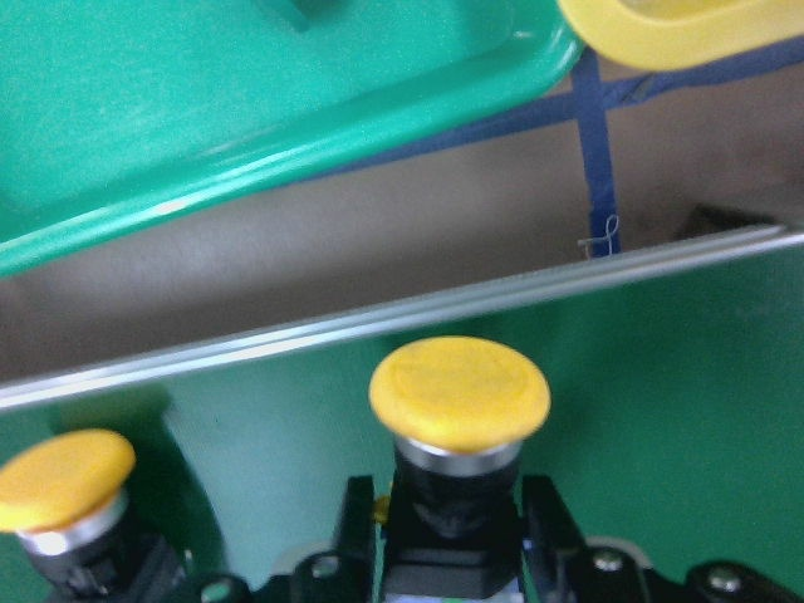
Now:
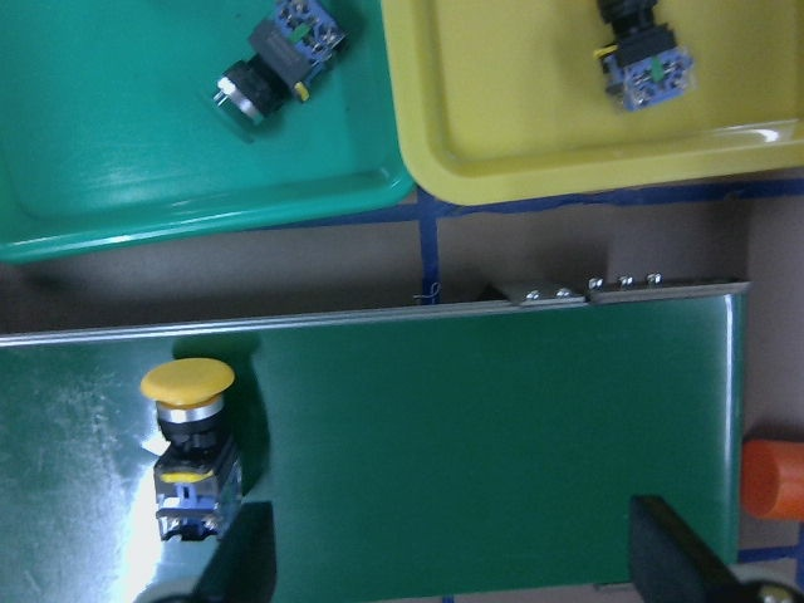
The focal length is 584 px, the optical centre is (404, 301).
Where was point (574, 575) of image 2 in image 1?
out of view
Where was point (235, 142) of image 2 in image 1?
[279, 42]
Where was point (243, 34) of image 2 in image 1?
out of view
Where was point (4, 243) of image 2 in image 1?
out of view
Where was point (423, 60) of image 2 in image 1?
out of view
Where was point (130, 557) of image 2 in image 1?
out of view
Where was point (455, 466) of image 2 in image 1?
[717, 511]
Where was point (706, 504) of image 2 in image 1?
out of view
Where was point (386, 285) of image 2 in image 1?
[534, 230]
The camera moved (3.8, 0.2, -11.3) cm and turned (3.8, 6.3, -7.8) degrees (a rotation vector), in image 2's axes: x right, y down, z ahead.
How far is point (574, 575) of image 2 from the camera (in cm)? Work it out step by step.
Match in image 1: out of view, so can't triangulate
Depth ~ 29.9 cm
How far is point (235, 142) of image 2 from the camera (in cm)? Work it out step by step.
Match in image 1: (279, 42)
Lens distortion: small
Corrected for the turn = (279, 42) rotated by (-3.8, -6.3, 7.8) degrees = (249, 62)
Shift in y = 62 - 142 = -80 px
Pixels from centre = 62 - 301 = -239 px
Depth = (focal length * move down - pixels from centre * move ahead) / shift = (584 * 0.2 - (-239) * (-11.3)) / (-80) = (116.8 - 2700.7) / (-80) = -2583.9 / (-80) = 32.3 cm
